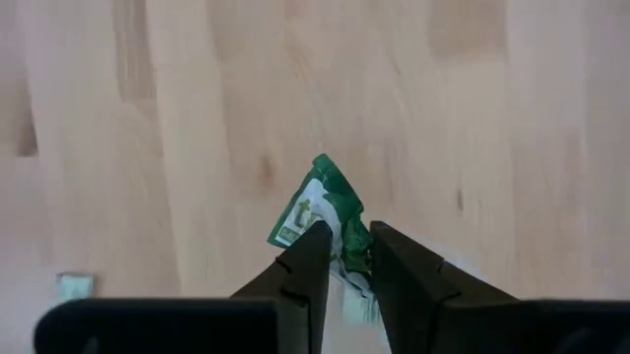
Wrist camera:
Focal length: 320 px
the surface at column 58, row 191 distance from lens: 9 inches
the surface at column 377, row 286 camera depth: 4 inches
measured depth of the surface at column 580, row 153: 8 inches
